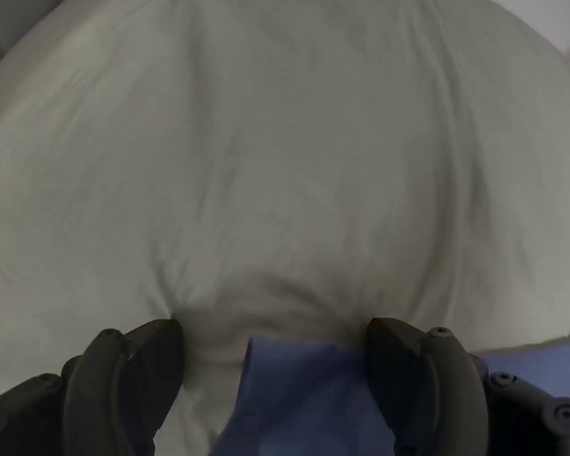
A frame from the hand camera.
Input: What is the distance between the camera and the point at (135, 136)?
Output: 4.2 in
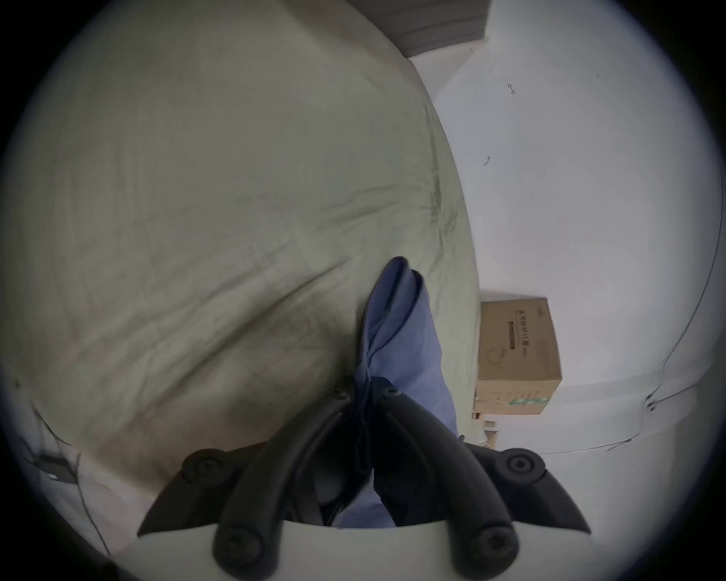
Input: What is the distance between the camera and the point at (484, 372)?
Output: 38.7 in
